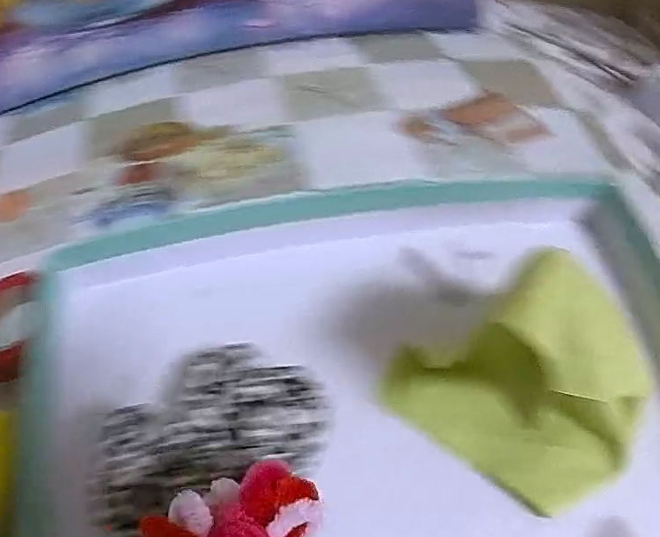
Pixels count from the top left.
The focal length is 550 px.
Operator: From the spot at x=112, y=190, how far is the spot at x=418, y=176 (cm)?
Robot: Just about 17.6 centimetres.
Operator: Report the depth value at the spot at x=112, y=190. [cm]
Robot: Around 30.7 centimetres.
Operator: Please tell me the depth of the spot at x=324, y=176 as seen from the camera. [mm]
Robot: Somewhere near 306 millimetres.
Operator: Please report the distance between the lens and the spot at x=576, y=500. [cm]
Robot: I'd estimate 19.3 centimetres.
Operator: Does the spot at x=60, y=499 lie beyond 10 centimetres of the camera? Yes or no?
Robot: Yes
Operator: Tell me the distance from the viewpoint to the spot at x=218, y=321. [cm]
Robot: It's 24.3 centimetres away.
